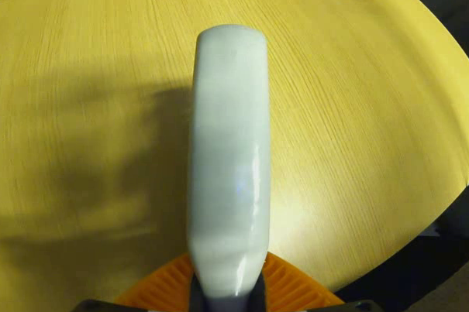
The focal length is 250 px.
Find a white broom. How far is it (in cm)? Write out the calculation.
Position in the image: (229, 150)
Edges: (188, 219), (269, 219)
Span in the image = 269 - 188 = 81 px
Real span ≈ 3.5 cm
Depth = focal length * real span / span in the image = 250 * 3.5 / 81 = 10.8 cm
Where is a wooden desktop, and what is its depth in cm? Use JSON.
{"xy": [77, 88], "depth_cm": 20.3}
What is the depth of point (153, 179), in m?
0.19
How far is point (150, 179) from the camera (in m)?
0.19
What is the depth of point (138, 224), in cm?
18.1
